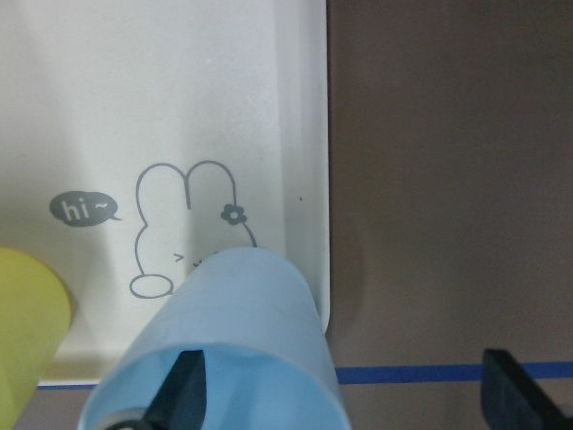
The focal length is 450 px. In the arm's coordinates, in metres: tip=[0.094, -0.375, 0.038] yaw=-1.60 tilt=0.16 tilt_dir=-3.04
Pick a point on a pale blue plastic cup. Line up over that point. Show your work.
Pale blue plastic cup: pixel (244, 310)
Going straight down, the gripper lands at: (338, 293)
Gap right in the picture ≈ -0.033 m
Gap up in the picture ≈ 0.030 m (measured parallel to the ground, though from here the point appears below the landing spot)
Picture right, in the arm's axes = (cos(yaw), sin(yaw)) = (cos(-1.60), sin(-1.60)) = (-0.029, -1.000)
Picture up, in the arm's axes = (-sin(yaw), cos(yaw)) = (1.000, -0.029)
Move = gap right × picture right + gap up × picture up = -0.033 × (-0.029, -1.000) + 0.030 × (1.000, -0.029) = (0.031, 0.032) m
Goal = tip + move = (0.094, -0.375) + (0.031, 0.032) = (0.125, -0.343) m
Distance to move = √(0.031² + 0.032²) = 0.045 m
Lined up already (within 0.02 m)? 0.045 ≥ 0.02, so no
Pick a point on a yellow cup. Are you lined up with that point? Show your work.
Yellow cup: pixel (32, 300)
Going straight down, the gripper lands at: (338, 293)
Gap right in the picture ≈ -0.121 m
Gap up in the picture ≈ 0.015 m
Picture right, in the arm's axes = (cos(yaw), sin(yaw)) = (cos(-1.60), sin(-1.60)) = (-0.029, -1.000)
Picture up, in the arm's axes = (-sin(yaw), cos(yaw)) = (1.000, -0.029)
Move = gap right × picture right + gap up × picture up = -0.121 × (-0.029, -1.000) + 0.015 × (1.000, -0.029) = (0.019, 0.121) m
Goal = tip + move = (0.094, -0.375) + (0.019, 0.121) = (0.113, -0.254) m
Distance to move = √(0.019² + 0.121²) = 0.122 m
Lined up (within 0.02 m)? 0.122 ≥ 0.02, so no
